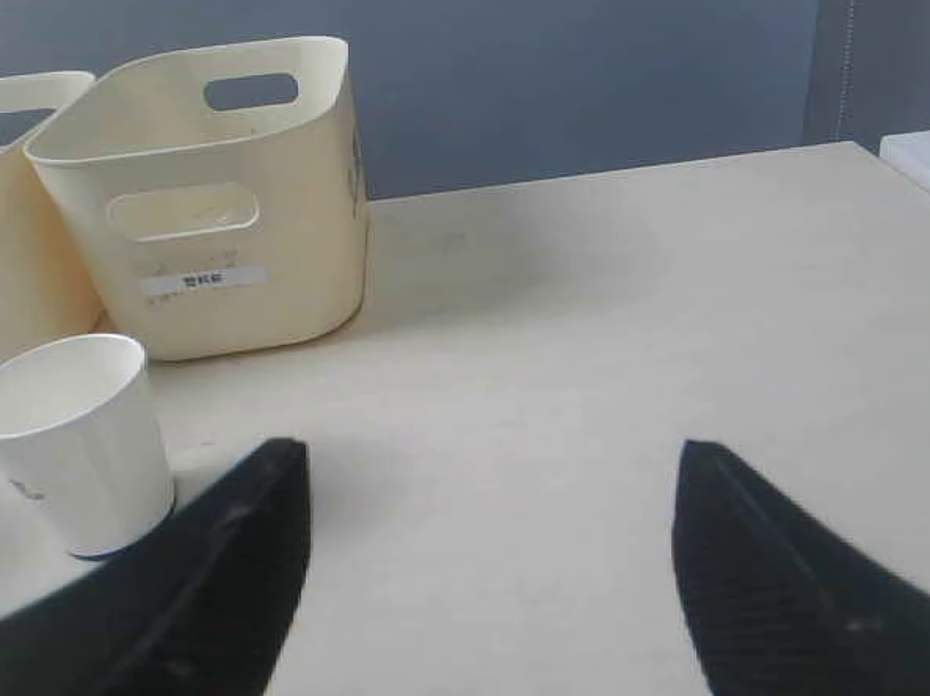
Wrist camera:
the paper cup lateral side relative to the gripper = left
the paper cup forward distance from tips along the gripper's axis (cm) = 17.9
